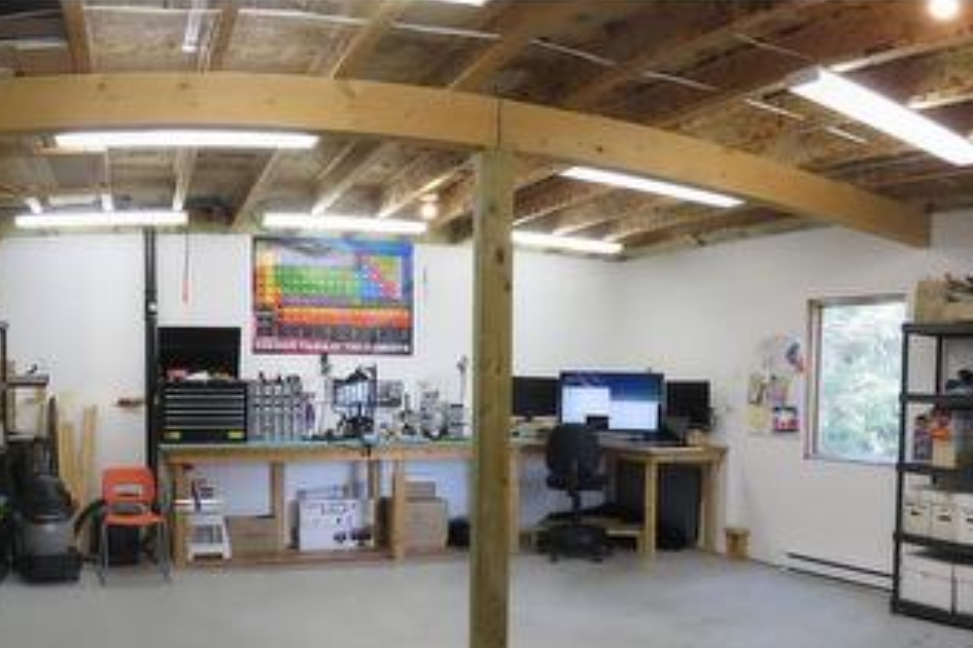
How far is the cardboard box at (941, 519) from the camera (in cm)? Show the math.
Endpoints: (944, 492), (943, 540)
Physical size ≈ 28.4 cm
Size in the image = √((944 − 943)² + (540 − 492)²) = 48 px
Focal length ≈ 930 px
Distance from the camera = focal length × physical size ÷ size in the image = 930 × 28.4 ÷ 48 = 550.2 cm
